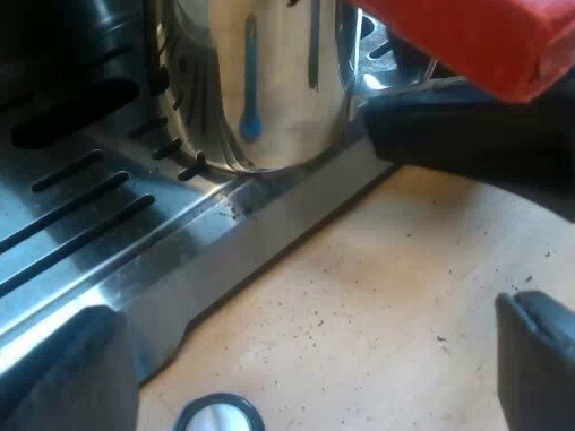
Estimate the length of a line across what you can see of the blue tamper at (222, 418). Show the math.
Real size ≈ 2.3 cm
Endpoints: (177, 418), (262, 418)
Size in the image = 262 - 177 = 85 px
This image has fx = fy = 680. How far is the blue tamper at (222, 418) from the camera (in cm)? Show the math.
Distance from the camera = focal length · real size / size in the image = 680 · 2.3 / 85 = 18.4 cm
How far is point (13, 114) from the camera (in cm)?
27.2
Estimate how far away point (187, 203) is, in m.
0.250
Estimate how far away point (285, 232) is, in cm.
27.4
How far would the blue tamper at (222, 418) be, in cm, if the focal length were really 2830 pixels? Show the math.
Distance from the camera = focal length · real size / size in the image = 2830 · 2.3 / 85 = 76.6 cm
